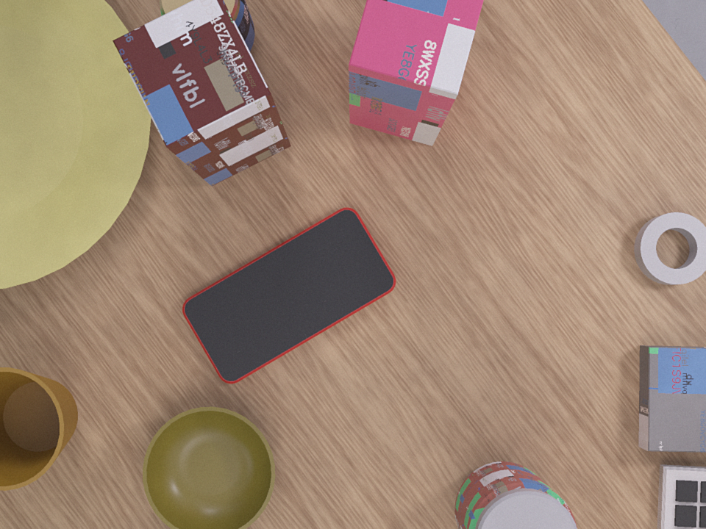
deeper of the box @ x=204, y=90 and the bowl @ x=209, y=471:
The bowl.
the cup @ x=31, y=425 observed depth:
824 millimeters.
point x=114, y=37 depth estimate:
823 millimeters.
